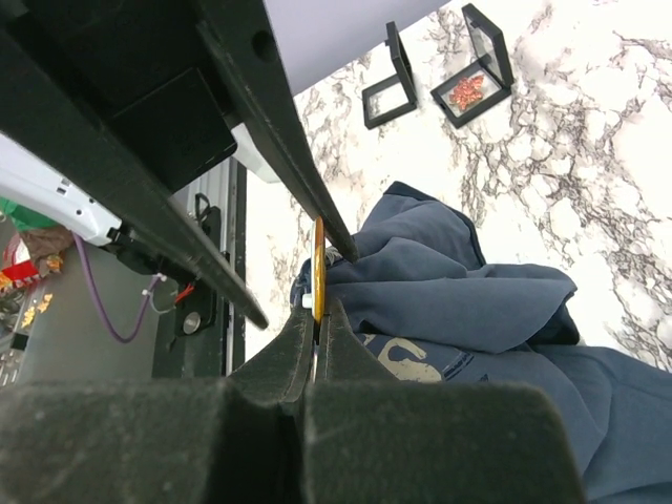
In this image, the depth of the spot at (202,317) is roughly 54.3 cm.
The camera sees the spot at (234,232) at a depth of 60.0 cm.
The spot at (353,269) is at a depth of 19.5 cm.
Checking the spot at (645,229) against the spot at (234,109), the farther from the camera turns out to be the spot at (645,229).
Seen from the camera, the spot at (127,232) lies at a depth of 47.5 cm.
